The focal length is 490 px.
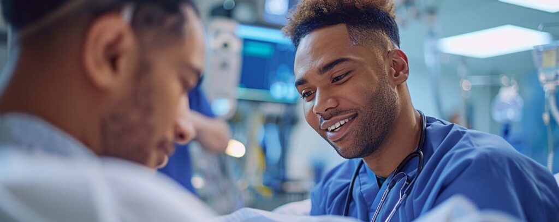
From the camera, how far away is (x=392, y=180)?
110 cm

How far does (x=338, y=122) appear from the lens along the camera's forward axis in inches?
45.1

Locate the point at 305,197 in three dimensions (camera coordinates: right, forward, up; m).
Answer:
(0.17, 3.23, -0.57)

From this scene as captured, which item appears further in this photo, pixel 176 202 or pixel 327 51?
pixel 327 51

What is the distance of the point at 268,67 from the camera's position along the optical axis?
2.83 m

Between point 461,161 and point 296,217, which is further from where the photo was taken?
point 461,161

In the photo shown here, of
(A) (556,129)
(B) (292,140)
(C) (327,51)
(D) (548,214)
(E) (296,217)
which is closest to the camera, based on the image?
(E) (296,217)

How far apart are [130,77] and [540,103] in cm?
252

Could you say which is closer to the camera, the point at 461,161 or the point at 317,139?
the point at 461,161

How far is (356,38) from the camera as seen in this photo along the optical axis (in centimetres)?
115

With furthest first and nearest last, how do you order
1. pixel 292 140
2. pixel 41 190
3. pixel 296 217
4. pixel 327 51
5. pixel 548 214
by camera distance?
pixel 292 140, pixel 327 51, pixel 548 214, pixel 296 217, pixel 41 190

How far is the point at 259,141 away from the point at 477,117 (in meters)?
2.93

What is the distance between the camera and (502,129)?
10.8 feet

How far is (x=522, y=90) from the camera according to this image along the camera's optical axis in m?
4.12

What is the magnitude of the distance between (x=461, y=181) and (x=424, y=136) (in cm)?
24

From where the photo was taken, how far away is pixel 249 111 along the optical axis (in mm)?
3174

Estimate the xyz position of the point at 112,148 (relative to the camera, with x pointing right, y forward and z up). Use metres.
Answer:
(-0.20, 0.59, -0.05)

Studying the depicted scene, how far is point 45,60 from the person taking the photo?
0.57 m

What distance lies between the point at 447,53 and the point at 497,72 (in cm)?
83

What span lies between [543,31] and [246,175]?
1.78 m

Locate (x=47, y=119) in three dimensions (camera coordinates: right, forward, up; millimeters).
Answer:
(-269, 568, -10)

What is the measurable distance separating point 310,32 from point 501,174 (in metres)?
0.56

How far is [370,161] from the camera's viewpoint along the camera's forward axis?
118 centimetres
